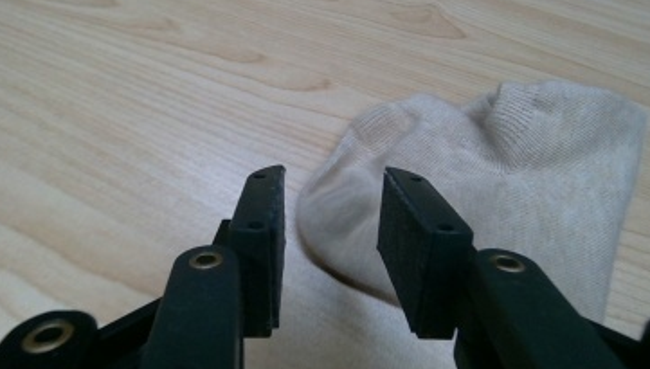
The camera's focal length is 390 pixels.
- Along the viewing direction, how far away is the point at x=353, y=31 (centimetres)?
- Maybe 19.1 cm.
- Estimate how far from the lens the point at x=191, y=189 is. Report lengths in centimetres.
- Roughly 14.0 cm.
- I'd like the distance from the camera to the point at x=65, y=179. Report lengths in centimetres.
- Close to 13.8 cm.
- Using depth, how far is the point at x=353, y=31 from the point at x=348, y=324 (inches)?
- Roughly 5.4 in.
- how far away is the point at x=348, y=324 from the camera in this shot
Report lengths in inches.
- Depth: 4.8 in.
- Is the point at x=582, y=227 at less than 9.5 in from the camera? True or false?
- True
